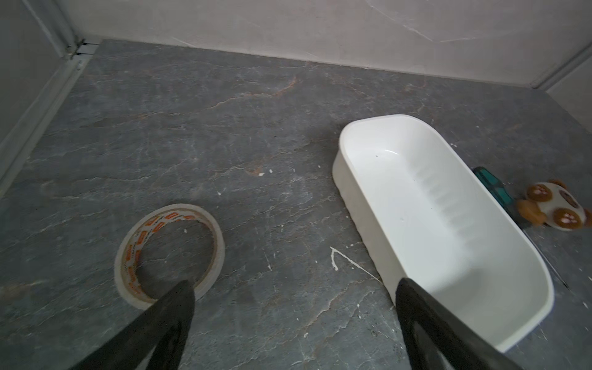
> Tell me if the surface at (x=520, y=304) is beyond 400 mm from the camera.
no
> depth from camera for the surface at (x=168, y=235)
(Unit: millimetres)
224
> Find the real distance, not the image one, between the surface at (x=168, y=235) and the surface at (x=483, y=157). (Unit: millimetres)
535
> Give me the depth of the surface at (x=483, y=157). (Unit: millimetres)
396
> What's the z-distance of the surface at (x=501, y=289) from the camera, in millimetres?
233
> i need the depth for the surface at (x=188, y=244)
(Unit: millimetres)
223
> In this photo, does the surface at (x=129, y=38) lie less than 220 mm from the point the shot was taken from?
no
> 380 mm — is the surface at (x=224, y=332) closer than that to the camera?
yes
